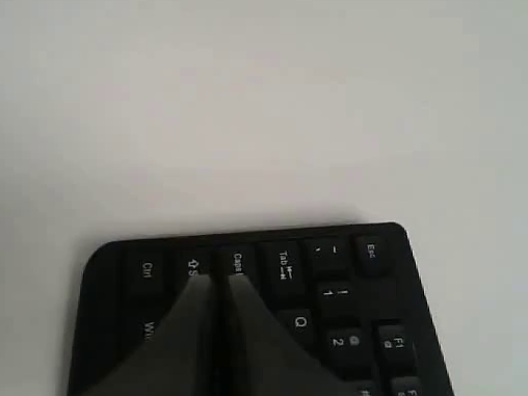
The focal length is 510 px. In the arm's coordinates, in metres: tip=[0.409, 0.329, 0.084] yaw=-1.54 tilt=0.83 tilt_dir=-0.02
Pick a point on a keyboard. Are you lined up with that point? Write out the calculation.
Keyboard: pixel (341, 285)
Going straight down, the gripper lands at: (195, 388)
Offset right in the image ≈ 0.057 m
Offset up in the image ≈ 0.038 m
Image right, in the arm's axes = (cos(yaw), sin(yaw)) = (cos(-1.54), sin(-1.54)) = (0.031, -1.000)
Image up, in the arm's axes = (-sin(yaw), cos(yaw)) = (1.000, 0.031)
Move = offset right * image right + offset up * image up = 0.057 * (0.031, -1.000) + 0.038 * (1.000, 0.031) = (0.040, -0.056) m
Goal = tip + move = (0.409, 0.329) + (0.040, -0.056) = (0.449, 0.273) m
Length of the move = sqrt(0.040^2 + (-0.056)^2) = 0.069 m
Lined up (within 0.02 m)? 0.069 >= 0.02, so no
